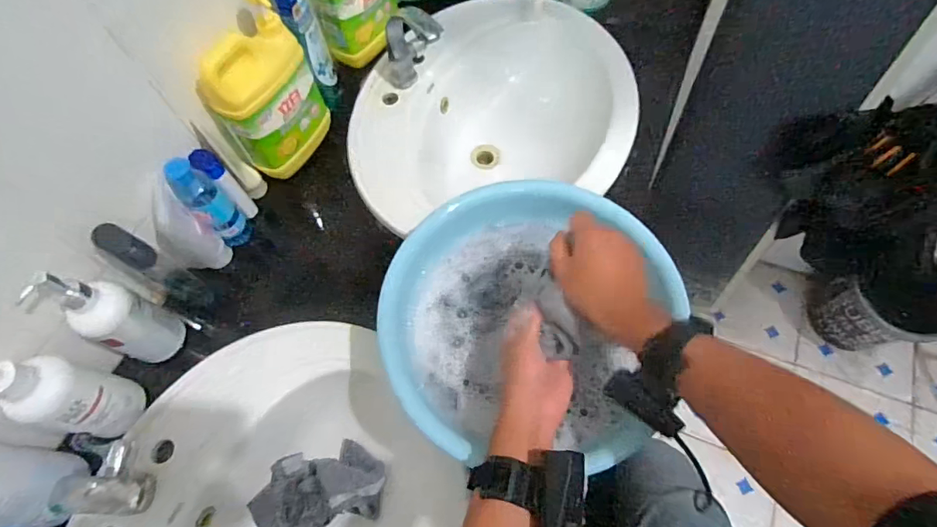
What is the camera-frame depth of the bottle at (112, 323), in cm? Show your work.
Opposite edges: (34, 277), (179, 350)
Real size parallel to the image plane: about 19.6 cm
Apparent size = sqrt((179 - 34)^2 + (350 - 277)^2) = 162 px
Focal length: about 490 px
Distance from the camera = focal length * real size / apparent size = 490 * 19.6 / 162 = 59.3 cm
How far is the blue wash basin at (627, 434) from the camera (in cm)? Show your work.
Opposite edges: (376, 311), (690, 311)
Real size parallel to the image plane: about 38.2 cm
Apparent size = 690 - 376 = 314 px
Distance from the camera = focal length * real size / apparent size = 490 * 38.2 / 314 = 59.6 cm
